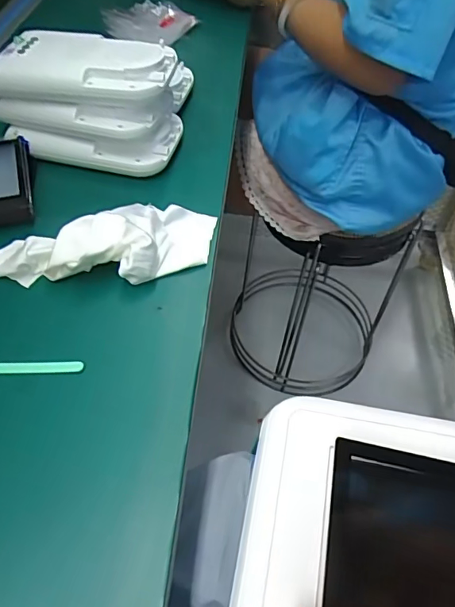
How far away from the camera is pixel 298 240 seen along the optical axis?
79.1cm

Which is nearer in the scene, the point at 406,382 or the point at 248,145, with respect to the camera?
the point at 248,145

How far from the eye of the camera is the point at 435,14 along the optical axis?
472mm

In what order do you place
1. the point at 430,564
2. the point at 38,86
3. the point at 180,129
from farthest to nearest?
the point at 180,129 → the point at 38,86 → the point at 430,564

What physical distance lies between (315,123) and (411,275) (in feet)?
3.284

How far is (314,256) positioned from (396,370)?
68.5 centimetres

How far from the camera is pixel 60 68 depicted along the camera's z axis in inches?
15.91

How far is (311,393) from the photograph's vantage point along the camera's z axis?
116.7cm

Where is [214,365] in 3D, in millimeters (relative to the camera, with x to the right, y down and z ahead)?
(-32, 154, 1189)

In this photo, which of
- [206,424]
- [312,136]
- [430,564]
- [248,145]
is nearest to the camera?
[430,564]

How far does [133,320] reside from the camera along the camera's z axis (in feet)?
1.153

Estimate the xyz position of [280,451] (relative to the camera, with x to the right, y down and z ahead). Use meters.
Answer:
(0.017, 0.047, 0.152)

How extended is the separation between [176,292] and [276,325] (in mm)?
907

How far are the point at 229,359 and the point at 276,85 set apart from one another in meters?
0.672

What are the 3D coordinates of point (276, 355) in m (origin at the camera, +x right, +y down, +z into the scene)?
(0.124, 0.132, 1.209)

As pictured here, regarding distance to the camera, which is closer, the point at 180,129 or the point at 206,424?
the point at 180,129

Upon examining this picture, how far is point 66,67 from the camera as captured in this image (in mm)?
405

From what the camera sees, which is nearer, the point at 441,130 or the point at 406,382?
the point at 441,130

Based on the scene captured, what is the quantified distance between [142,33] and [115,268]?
40.7 cm

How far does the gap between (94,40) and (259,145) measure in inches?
14.43

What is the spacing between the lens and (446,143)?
68.9 centimetres

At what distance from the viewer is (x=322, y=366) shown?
125.7 centimetres

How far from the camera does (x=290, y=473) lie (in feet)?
0.481
